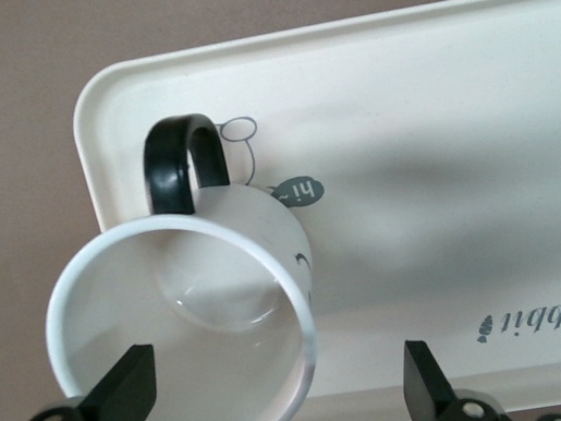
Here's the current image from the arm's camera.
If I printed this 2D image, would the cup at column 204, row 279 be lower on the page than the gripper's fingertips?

No.

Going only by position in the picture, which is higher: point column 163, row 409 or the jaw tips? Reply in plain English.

The jaw tips are higher in the picture.

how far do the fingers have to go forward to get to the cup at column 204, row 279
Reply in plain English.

Along the gripper's pointing direction, the cup at column 204, row 279 lies ahead of the fingertips by 7.1 cm.

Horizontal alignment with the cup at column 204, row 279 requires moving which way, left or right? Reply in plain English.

Relative to my fingers, the cup at column 204, row 279 is on my left.

